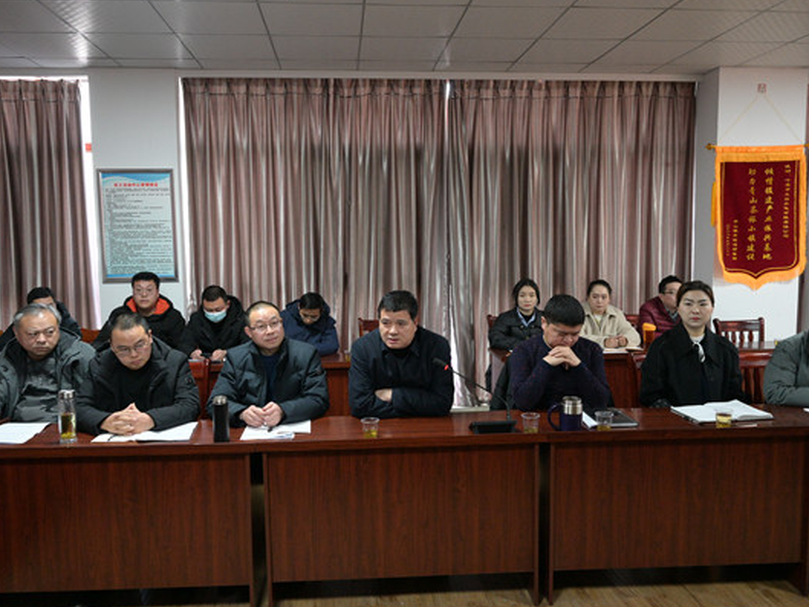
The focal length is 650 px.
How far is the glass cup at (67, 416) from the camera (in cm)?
269.2
